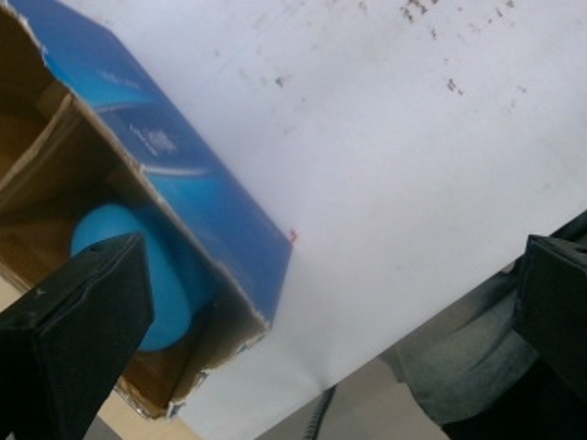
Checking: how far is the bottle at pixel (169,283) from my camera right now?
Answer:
Around 21 centimeters.
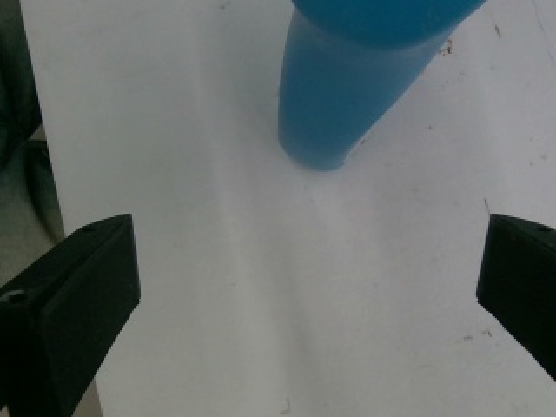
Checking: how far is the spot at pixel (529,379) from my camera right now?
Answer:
Around 21 centimeters.
